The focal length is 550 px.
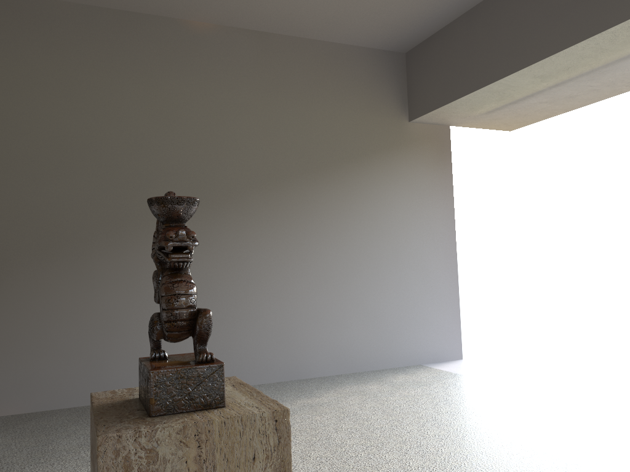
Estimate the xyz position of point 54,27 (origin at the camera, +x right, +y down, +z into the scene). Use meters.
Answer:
(-1.94, -1.51, 4.06)

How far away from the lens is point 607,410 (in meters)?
3.32

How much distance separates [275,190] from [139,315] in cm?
150

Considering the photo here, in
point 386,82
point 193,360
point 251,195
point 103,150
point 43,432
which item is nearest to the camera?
point 193,360

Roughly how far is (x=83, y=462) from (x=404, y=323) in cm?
309

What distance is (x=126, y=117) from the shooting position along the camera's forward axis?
13.8ft

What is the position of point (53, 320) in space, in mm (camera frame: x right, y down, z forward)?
(-1869, 643, 3894)

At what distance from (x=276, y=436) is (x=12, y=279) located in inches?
141

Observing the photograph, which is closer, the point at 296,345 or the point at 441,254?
the point at 296,345

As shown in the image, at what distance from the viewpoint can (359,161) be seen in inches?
198

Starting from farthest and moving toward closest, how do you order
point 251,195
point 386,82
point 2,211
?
point 386,82, point 251,195, point 2,211

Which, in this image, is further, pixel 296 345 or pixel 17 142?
pixel 296 345

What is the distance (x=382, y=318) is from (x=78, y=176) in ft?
9.27

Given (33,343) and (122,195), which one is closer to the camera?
(33,343)

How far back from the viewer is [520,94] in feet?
14.9

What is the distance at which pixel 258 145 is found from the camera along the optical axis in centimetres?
463

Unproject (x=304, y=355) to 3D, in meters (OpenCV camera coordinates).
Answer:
(-0.09, 1.07, 4.65)

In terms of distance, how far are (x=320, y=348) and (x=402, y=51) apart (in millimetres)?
2923

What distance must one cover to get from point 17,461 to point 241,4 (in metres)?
3.42

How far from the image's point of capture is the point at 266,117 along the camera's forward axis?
4683 mm

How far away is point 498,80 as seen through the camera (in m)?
4.17

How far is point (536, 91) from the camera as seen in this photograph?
446 cm

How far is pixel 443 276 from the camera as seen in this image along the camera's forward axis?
529 centimetres
